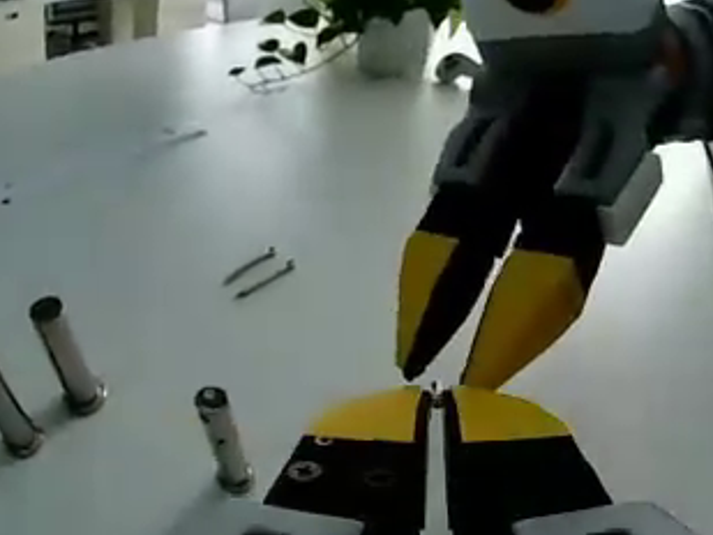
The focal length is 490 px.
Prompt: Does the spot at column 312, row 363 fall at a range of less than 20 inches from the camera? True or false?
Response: True

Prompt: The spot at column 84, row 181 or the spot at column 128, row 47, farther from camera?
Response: The spot at column 128, row 47

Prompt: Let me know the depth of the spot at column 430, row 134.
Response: 23.7 inches

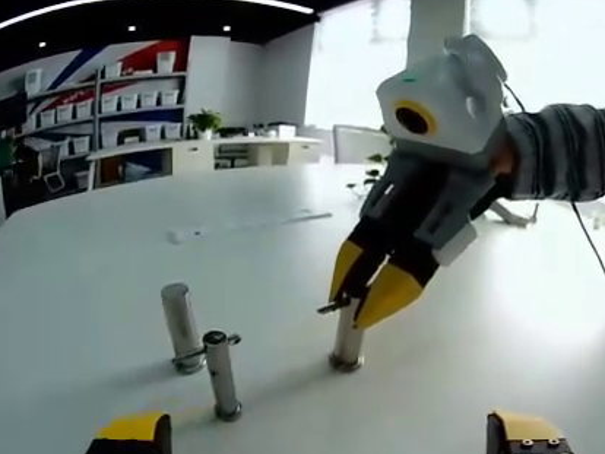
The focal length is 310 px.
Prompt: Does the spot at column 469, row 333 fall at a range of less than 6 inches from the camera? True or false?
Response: False

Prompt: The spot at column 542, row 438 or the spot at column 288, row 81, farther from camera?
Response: The spot at column 288, row 81

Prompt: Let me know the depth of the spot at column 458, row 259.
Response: 17.3 inches

